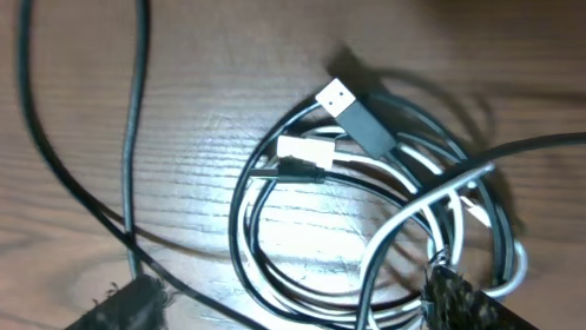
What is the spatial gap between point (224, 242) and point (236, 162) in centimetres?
4.8

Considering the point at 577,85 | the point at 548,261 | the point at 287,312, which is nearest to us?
the point at 577,85

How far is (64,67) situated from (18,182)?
0.259 ft

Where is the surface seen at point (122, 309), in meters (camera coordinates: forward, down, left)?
(0.074, 0.029, 0.034)

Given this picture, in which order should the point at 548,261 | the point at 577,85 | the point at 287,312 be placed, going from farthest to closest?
the point at 287,312 → the point at 548,261 → the point at 577,85

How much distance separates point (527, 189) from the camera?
0.18 metres

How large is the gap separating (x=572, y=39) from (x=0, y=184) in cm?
29.8

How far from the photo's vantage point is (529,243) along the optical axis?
0.611 ft

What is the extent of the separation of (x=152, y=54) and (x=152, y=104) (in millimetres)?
24

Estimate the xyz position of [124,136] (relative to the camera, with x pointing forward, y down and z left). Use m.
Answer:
(0.198, -0.015, 0.088)

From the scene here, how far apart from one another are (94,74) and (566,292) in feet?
0.85

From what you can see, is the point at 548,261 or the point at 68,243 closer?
the point at 548,261

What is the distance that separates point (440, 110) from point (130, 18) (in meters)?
0.15

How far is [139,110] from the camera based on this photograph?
19.2 cm

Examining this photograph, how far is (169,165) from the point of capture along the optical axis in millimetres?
200

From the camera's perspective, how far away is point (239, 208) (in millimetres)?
201

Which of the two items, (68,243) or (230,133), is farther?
(68,243)

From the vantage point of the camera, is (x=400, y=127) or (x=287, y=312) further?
(x=287, y=312)

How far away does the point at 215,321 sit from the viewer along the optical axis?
230mm

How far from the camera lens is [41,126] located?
0.665 feet

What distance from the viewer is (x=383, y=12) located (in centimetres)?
16.2

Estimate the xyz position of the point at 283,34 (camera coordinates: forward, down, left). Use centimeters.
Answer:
(17.0, -5.8, 0.4)

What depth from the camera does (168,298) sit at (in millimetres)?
230
